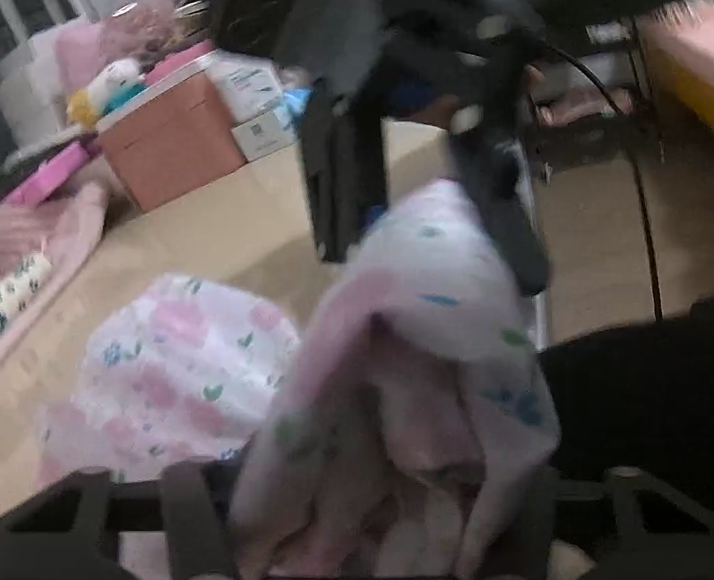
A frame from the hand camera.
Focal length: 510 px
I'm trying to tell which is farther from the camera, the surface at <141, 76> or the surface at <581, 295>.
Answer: the surface at <581, 295>
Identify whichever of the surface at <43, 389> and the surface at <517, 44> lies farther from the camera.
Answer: the surface at <43, 389>
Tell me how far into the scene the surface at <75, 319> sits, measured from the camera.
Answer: around 43.3cm
